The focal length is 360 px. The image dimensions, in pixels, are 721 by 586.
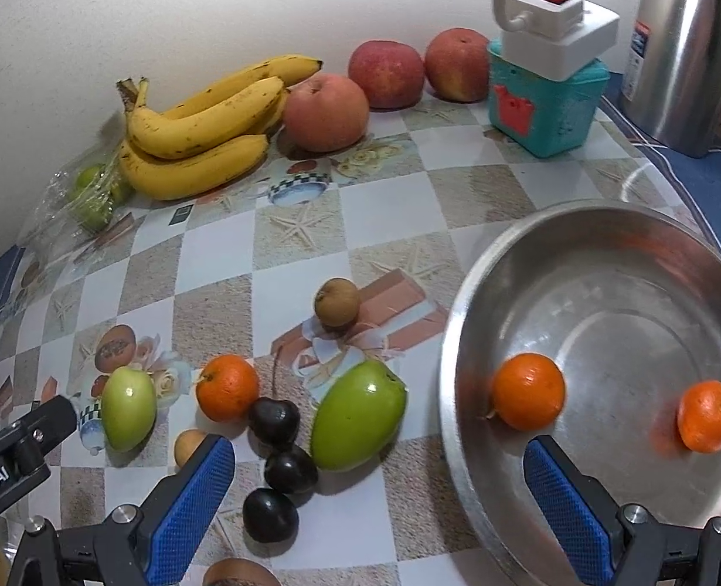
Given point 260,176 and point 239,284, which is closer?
point 239,284

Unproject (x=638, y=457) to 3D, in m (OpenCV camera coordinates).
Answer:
(0.150, 0.083, 0.135)

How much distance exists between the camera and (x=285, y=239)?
251 mm

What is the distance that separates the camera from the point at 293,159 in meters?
0.307

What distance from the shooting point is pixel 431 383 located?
0.598 feet

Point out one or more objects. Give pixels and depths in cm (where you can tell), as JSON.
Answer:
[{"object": "green mango", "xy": [359, 413], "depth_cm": 15.0}, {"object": "brown fruit", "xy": [338, 302], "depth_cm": 19.3}, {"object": "steel bowl", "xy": [636, 263], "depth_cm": 18.7}, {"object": "steel flask", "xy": [689, 46]}, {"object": "power strip", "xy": [554, 43]}]

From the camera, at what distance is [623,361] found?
164mm

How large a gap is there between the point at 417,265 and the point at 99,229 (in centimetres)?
35.3

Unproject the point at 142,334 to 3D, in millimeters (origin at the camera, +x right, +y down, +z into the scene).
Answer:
(-167, 27, 238)

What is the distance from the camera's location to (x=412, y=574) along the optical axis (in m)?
0.132

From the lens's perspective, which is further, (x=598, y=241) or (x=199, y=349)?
(x=199, y=349)

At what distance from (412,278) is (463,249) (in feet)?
0.127

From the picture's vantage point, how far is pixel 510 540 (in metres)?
0.113

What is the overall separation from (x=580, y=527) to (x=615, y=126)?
37.8cm

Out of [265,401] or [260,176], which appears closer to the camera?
[265,401]

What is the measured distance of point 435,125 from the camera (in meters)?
0.298

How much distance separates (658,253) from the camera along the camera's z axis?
17.8 cm

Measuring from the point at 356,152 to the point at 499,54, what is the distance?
5.74 inches
